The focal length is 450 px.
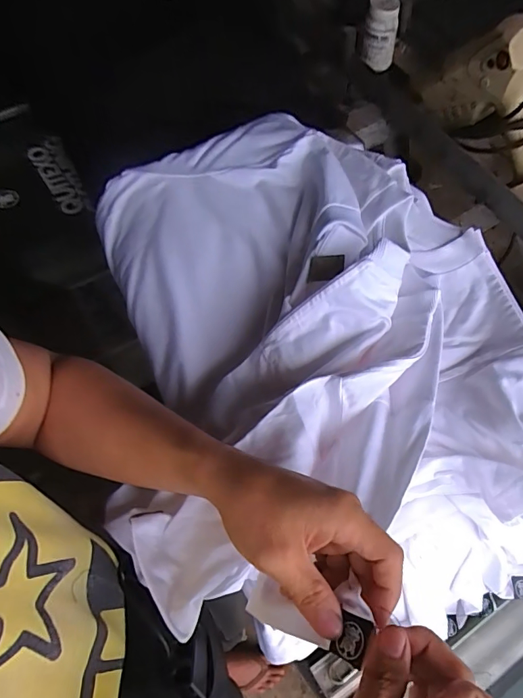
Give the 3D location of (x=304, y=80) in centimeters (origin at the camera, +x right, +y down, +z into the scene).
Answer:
(11.0, -57.5, 114.6)

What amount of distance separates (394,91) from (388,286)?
0.781m

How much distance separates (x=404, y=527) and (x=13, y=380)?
345 mm

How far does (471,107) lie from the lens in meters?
0.862

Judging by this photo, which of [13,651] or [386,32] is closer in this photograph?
[13,651]

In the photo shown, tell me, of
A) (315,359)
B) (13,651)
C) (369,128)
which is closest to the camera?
(13,651)

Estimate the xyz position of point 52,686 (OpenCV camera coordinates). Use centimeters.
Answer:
(-14.6, 23.7, 29.1)

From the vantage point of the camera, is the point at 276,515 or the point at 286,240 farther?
the point at 286,240

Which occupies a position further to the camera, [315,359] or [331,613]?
[315,359]

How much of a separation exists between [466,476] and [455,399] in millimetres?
85

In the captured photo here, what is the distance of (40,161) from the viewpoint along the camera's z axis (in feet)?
2.957

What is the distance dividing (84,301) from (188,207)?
3.530ft

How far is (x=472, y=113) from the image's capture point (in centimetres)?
86.7

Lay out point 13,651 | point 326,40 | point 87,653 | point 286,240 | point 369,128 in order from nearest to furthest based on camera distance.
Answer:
point 13,651 → point 87,653 → point 286,240 → point 369,128 → point 326,40

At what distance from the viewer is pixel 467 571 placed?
0.425 meters

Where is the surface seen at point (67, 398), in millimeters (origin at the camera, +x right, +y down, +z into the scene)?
(-148, 44, 369)

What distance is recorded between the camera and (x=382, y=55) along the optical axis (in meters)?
1.062

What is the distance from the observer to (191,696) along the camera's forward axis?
33.6cm

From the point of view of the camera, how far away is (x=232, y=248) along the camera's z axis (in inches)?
23.59

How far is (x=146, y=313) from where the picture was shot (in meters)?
0.570

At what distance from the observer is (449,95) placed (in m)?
0.876

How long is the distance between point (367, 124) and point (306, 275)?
2.017 ft

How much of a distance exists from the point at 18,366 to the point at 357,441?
0.886 feet
